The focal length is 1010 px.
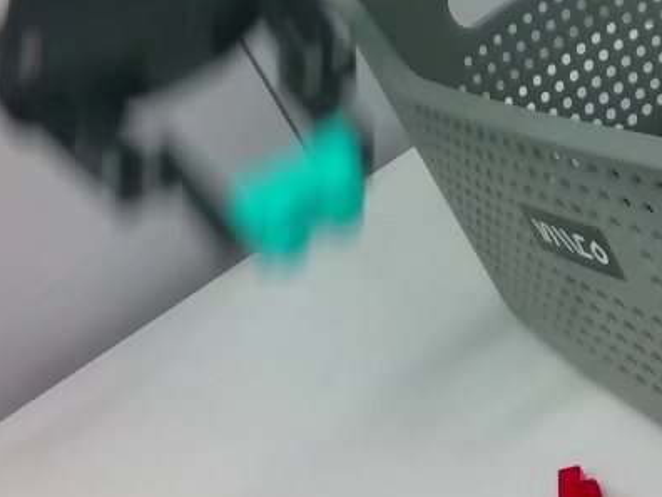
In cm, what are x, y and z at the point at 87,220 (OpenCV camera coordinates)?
(-17.5, -2.1, 75.1)

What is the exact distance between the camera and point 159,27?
325 millimetres

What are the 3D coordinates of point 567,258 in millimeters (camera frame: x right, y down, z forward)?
(85, 4, 359)

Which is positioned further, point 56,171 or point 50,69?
point 56,171

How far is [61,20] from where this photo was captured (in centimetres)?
32.9

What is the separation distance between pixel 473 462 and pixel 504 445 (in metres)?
0.015

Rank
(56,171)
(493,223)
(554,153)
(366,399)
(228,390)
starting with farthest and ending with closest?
(56,171)
(228,390)
(366,399)
(493,223)
(554,153)

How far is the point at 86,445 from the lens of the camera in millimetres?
650

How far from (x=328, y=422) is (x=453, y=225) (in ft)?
0.546

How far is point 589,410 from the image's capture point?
432 millimetres

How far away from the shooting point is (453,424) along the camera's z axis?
474 millimetres

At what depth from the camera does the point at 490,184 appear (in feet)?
1.276

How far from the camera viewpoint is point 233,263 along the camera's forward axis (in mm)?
796

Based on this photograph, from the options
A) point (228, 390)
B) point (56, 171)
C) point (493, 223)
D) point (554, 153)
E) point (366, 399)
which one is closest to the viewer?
point (554, 153)

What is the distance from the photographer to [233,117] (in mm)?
757

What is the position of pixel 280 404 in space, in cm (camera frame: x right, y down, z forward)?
(-2.8, 8.7, 57.0)

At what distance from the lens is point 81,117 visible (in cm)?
33.8

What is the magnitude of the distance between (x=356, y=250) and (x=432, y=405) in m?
0.199

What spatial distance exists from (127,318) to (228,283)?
0.308 ft

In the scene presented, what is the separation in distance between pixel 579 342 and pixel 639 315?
7.3 cm

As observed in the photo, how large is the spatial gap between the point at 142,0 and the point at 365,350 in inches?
11.30

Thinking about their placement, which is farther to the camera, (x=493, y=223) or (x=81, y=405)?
(x=81, y=405)

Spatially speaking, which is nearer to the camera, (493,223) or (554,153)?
(554,153)
